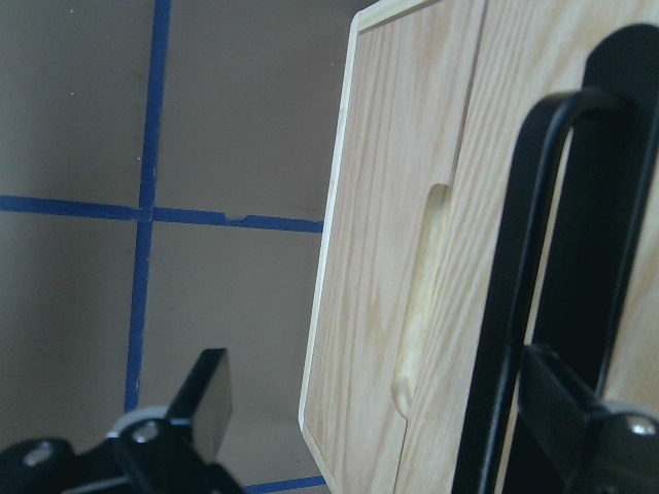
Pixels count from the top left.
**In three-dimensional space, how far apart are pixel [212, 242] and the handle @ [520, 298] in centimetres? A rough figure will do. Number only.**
26

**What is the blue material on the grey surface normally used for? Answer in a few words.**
Masking or marking off areas

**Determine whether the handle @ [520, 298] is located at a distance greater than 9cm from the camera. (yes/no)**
Yes.

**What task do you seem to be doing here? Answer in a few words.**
Grasping a black handle

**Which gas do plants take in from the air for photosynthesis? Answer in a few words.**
Carbon dioxide

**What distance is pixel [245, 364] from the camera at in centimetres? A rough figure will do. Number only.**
39

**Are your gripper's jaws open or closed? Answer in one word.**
Open

